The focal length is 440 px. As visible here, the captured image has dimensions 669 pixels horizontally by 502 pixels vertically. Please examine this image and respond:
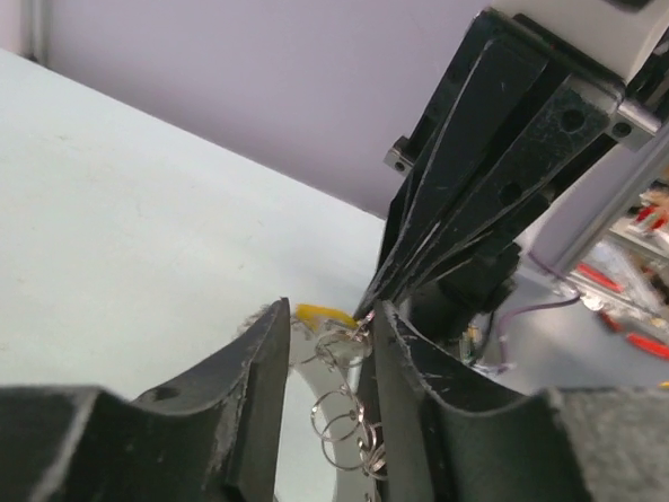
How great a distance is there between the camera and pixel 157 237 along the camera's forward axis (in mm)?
511

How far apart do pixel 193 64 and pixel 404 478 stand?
816mm

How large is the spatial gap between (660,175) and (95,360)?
0.83m

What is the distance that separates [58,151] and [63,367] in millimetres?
342

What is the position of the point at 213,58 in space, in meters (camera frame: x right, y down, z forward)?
(-0.208, -0.332, 0.757)

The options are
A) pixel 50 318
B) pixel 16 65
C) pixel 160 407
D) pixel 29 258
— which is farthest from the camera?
pixel 16 65

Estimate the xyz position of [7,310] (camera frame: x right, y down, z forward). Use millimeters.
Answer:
(-276, 50, 368)

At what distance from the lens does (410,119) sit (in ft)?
2.47

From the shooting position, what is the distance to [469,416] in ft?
0.15

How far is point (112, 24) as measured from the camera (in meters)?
0.76

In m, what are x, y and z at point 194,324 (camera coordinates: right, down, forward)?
(-0.138, 0.072, 0.433)

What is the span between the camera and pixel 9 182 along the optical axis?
1.608ft

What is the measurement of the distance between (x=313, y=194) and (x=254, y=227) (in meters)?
0.17

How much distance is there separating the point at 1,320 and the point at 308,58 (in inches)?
22.80

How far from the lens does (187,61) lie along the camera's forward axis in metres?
0.77

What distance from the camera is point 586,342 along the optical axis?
0.69 meters

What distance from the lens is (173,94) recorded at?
80.0cm

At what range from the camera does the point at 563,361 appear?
62.3 centimetres

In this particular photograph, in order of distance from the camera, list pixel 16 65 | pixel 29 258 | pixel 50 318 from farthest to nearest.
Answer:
1. pixel 16 65
2. pixel 29 258
3. pixel 50 318

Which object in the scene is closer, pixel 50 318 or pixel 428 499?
pixel 428 499

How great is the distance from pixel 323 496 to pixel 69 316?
267 mm

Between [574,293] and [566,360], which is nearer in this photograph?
[566,360]

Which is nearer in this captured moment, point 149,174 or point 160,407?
point 160,407
